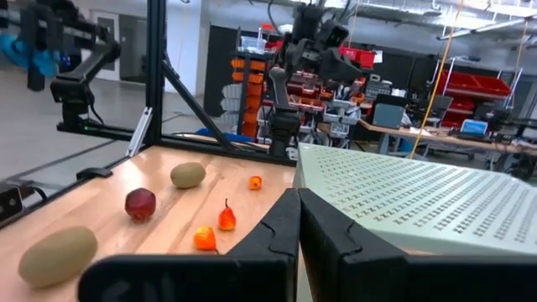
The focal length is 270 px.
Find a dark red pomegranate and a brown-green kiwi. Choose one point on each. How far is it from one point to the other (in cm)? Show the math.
Dark red pomegranate: at (140, 200), depth ≈ 40.9 cm
Brown-green kiwi: at (59, 257), depth ≈ 28.1 cm
Gap across the image ≈ 4.4 cm
Depth gap = 40.9 - 28.1 = 12.8 cm
Distance = √(gap across the image² + depth gap²) = √(4.4² + 12.8²) = 13.5 cm
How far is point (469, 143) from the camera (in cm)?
231.8
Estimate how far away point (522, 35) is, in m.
4.411
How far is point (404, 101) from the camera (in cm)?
232.0
